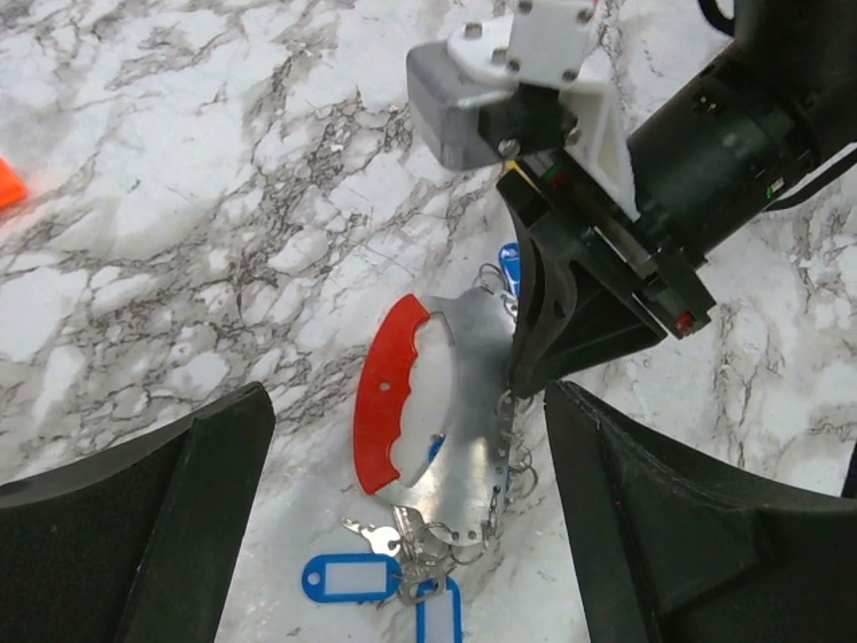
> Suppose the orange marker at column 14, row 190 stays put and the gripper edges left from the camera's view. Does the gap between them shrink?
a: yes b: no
a
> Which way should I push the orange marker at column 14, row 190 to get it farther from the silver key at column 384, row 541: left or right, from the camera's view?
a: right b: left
b
